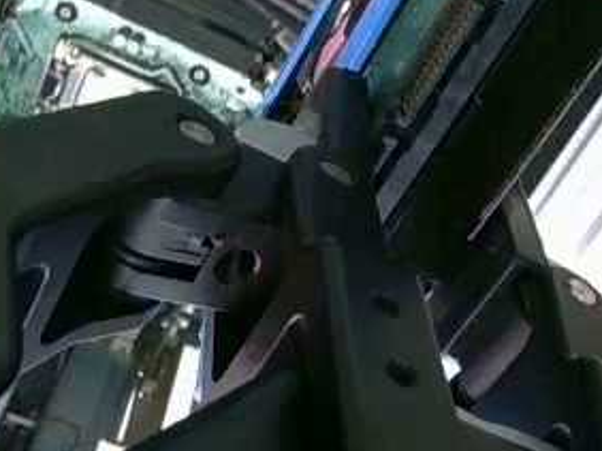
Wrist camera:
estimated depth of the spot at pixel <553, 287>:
122 millimeters
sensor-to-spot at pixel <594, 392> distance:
95 millimeters
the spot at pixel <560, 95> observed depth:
124 millimeters
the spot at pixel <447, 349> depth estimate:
134 millimeters
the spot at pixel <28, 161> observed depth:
92 millimeters
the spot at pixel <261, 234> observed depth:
116 millimeters
